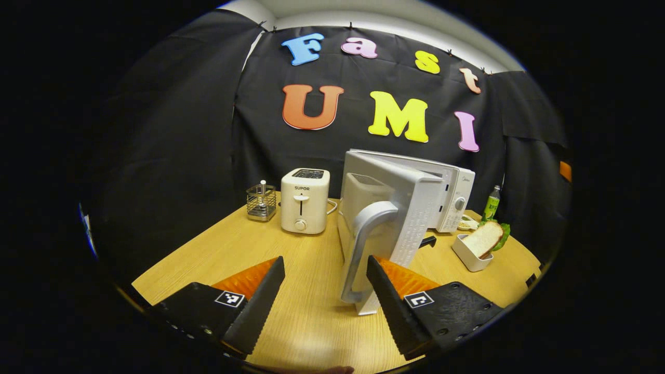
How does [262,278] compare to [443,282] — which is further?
[443,282]

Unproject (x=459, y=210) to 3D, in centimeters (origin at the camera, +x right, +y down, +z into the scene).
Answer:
(39.5, 7.1, 40.2)

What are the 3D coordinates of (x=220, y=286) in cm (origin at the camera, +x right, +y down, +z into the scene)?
(-7.3, 7.2, 7.2)

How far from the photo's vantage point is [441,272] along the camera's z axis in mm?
266

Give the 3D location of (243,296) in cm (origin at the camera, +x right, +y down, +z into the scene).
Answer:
(-4.9, 6.8, 6.4)

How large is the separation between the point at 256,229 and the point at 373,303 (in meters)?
0.36

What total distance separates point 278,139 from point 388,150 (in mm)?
549

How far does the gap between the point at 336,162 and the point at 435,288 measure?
2.466 ft

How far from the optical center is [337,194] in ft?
2.69

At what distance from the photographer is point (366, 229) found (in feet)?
0.45

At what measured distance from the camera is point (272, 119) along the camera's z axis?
2.314ft

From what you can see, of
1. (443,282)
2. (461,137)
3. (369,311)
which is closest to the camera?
(369,311)

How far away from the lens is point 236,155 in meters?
0.71

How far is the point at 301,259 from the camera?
31.3cm

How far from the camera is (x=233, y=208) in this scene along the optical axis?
762 millimetres

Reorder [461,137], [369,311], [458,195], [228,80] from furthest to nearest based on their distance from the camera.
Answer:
[461,137] > [228,80] > [458,195] > [369,311]

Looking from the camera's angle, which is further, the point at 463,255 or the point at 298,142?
the point at 298,142

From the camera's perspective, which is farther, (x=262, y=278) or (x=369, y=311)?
(x=369, y=311)

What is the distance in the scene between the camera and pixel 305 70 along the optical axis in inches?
26.11

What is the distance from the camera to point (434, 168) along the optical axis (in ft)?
1.30

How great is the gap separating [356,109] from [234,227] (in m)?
0.78

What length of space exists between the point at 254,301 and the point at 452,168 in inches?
20.93

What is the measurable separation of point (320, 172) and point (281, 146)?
358mm
